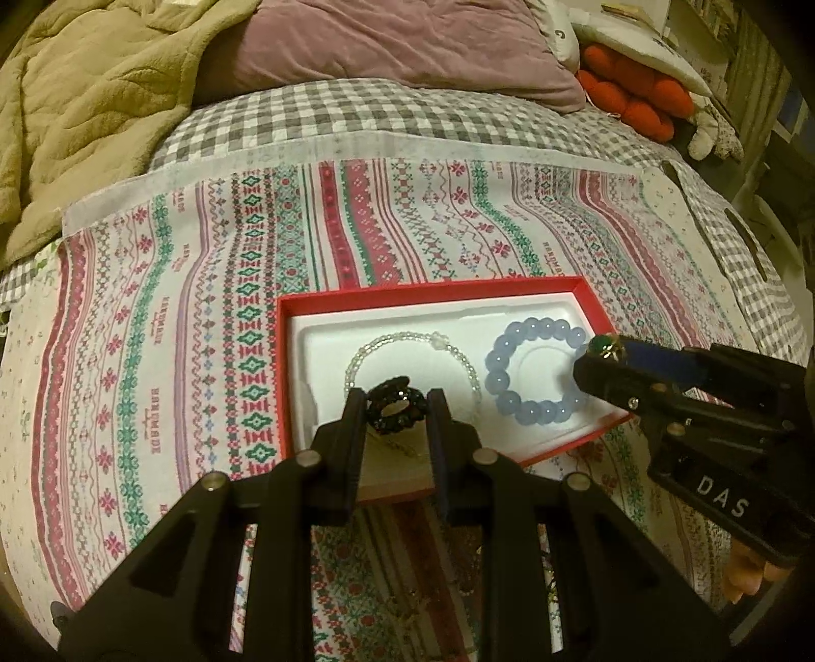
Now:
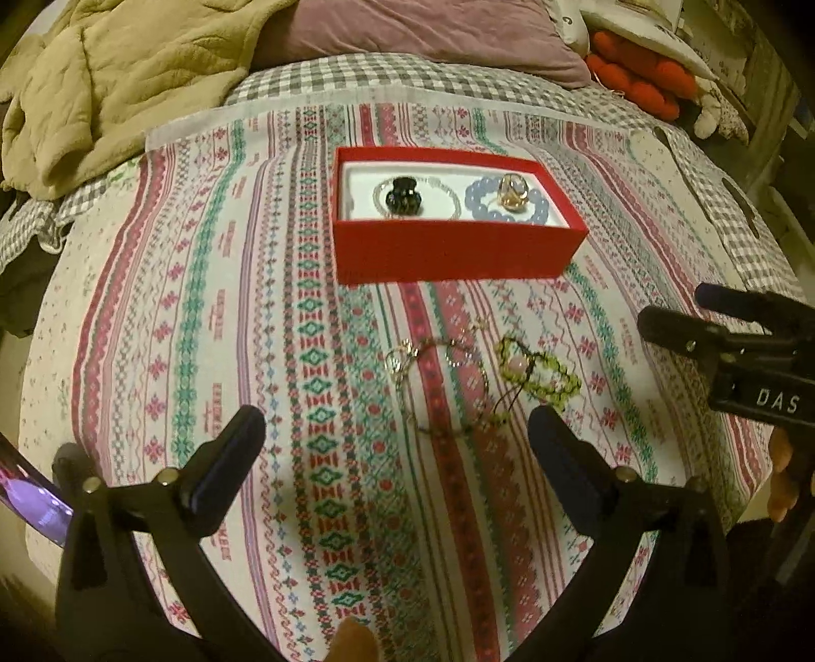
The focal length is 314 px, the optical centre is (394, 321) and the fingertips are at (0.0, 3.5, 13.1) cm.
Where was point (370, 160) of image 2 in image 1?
[335, 310]
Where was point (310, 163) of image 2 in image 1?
[252, 264]
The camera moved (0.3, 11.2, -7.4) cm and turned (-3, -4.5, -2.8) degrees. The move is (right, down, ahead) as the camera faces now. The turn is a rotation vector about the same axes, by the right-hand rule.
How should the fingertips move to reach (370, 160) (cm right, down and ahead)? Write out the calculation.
Match in image 1: (335, 310)
Lens distortion: too large to triangulate
Depth ~ 22.2 cm
Right of the camera ~ -1.9 cm
Down from the camera ~ -12.6 cm
From the fingertips = (right, down, depth) - fingertips = (-1.9, -12.6, 22.2) - (0.0, 3.5, 13.1) = (-1.9, -16.1, 9.1) cm
Between the fingers? no
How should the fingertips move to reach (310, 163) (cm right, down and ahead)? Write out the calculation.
Match in image 1: (252, 264)
Lens distortion: too large to triangulate
Depth ~ 27.9 cm
Right of the camera ~ -8.4 cm
Down from the camera ~ -15.9 cm
From the fingertips = (right, down, depth) - fingertips = (-8.4, -15.9, 27.9) - (0.0, 3.5, 13.1) = (-8.4, -19.4, 14.8) cm
Between the fingers? no
